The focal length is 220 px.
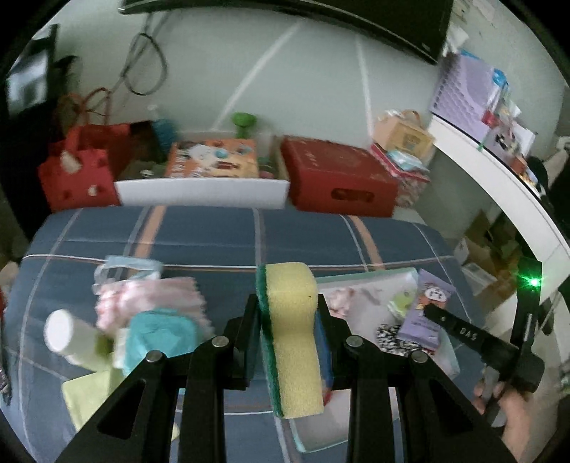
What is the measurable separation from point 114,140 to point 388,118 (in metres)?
0.83

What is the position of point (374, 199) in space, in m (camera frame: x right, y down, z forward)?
(0.273, -0.137, 0.608)

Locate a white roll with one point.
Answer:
(68, 331)

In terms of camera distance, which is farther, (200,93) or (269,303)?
(200,93)

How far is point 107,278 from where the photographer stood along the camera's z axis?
0.25 metres

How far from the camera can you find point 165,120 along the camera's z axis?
519mm

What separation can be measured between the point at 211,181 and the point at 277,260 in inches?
8.86

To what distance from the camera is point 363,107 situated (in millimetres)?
630

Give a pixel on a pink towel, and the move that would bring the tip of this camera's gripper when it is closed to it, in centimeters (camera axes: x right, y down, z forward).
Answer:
[150,299], offset (-16.5, 3.3, 9.7)

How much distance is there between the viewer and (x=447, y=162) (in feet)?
2.75

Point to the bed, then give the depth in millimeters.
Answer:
(214,231), 386 millimeters

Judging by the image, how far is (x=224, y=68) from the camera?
48.1 centimetres

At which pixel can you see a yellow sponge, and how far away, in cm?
(290, 335), 10.4 cm

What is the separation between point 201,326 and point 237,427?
139mm

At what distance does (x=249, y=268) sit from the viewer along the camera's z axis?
34.7 centimetres

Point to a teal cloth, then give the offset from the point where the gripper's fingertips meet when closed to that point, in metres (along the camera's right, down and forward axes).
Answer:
(160, 335), offset (-0.117, 0.051, 0.041)

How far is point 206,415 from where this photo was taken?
0.04m

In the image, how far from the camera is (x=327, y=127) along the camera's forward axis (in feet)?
2.25

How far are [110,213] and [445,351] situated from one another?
71.6 cm

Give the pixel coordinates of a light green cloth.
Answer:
(89,395)

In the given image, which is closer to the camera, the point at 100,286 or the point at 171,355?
the point at 171,355

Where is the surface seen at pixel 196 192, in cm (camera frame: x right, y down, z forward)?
(-19.1, -11.3, 44.0)

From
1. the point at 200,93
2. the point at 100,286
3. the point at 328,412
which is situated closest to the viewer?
the point at 328,412
